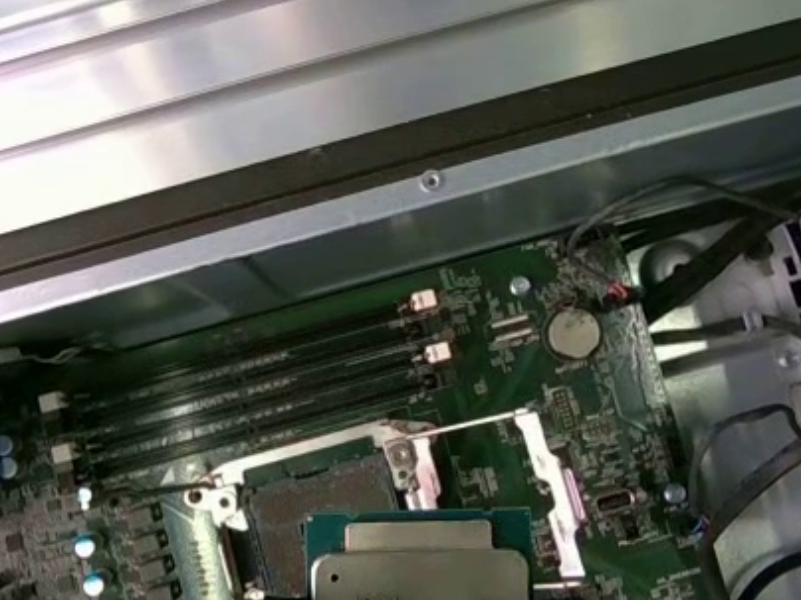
relative to the socket at x=304, y=498, is the coin battery at x=573, y=331 down or up in the photo
Return JSON. Answer: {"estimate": "up"}
Pretend the robot grabs the socket at x=304, y=498 and brings it to the coin battery at x=573, y=331. Does the gripper carry it left or right in the frame? Return JSON. Answer: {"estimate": "right"}
Does the coin battery at x=573, y=331 span more than 4 centimetres in width? Return JSON. Answer: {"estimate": false}
